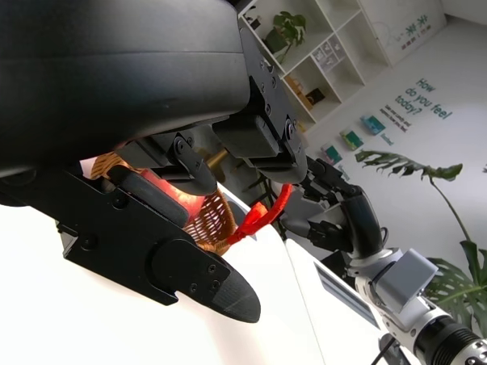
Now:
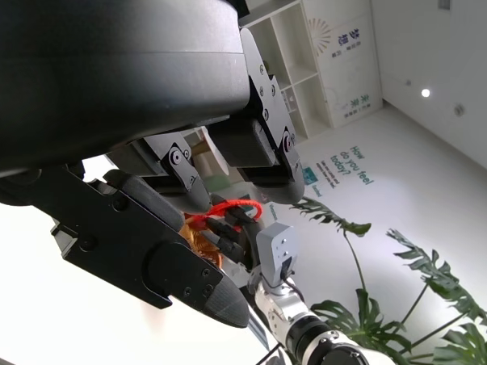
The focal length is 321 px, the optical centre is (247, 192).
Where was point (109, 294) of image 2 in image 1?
[214, 330]
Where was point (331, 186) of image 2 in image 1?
[402, 130]
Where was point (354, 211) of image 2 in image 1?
[435, 152]
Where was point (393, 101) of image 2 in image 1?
[459, 13]
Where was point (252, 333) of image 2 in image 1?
[358, 315]
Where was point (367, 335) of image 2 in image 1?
[484, 290]
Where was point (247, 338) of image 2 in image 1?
[355, 323]
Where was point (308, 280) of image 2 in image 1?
[398, 236]
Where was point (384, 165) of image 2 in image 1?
[462, 92]
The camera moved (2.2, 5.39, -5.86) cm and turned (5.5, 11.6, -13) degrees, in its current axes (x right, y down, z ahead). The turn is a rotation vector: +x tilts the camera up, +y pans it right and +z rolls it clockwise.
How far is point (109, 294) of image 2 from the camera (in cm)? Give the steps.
Match in image 1: (214, 330)
Lens distortion: small
Corrected for the turn = (214, 330) rotated by (-5.5, -11.6, 13) degrees = (105, 357)
Shift in y = 357 − 294 = 63 px
Pixels from centre = 357 − 192 = 165 px
Depth = (focal length × move down − pixels from centre × move ahead) ÷ shift = (321 × 5.39 − 165 × (-5.86)) ÷ 63 = (1730.19 − (-966.9)) ÷ 63 = 2697.09 ÷ 63 = 42.8 cm
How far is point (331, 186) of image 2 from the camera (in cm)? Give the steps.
Match in image 1: (402, 130)
Lens distortion: small
Corrected for the turn = (402, 130) rotated by (-5.5, -11.6, 13) degrees = (333, 191)
Shift in y = 191 − 186 = 5 px, too small to triangulate
Estimated depth ≈ 349.1 cm
